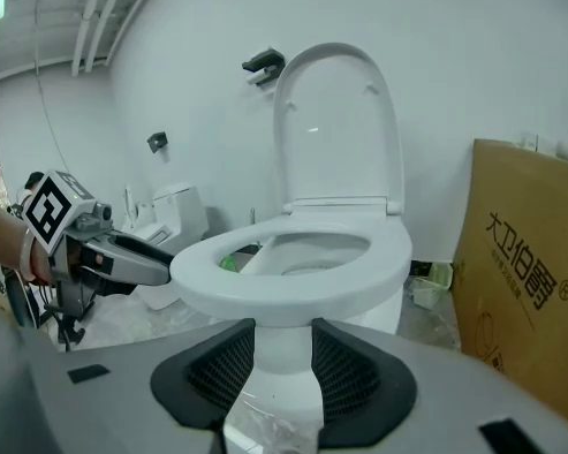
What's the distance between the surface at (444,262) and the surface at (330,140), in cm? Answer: The distance is about 78.5 cm.
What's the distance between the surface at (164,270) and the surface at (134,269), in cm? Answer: The distance is about 3.3 cm.
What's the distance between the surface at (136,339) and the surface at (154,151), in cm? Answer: The distance is about 139.5 cm.
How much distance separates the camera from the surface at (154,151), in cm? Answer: Estimated at 121.2 cm.
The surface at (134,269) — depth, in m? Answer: It's 0.147 m away.
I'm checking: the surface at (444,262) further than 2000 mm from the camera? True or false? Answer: false
